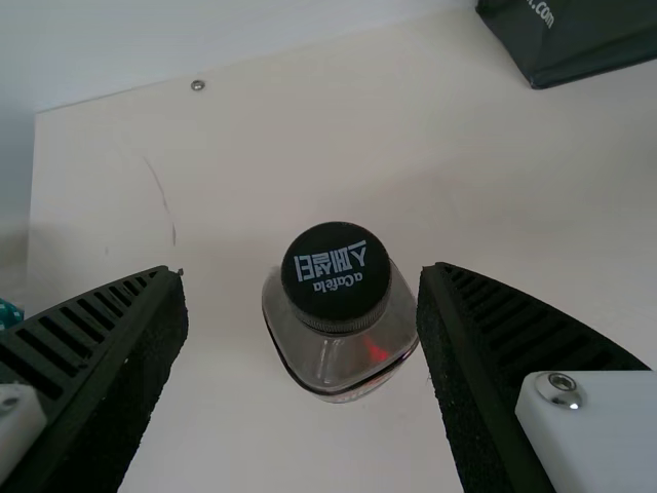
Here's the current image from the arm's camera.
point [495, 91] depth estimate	38.8 cm.
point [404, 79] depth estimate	40.2 cm.
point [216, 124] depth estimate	39.0 cm.
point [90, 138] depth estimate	39.2 cm.
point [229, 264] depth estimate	32.6 cm.
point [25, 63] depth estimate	36.7 cm.
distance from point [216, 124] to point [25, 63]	18.0 cm.
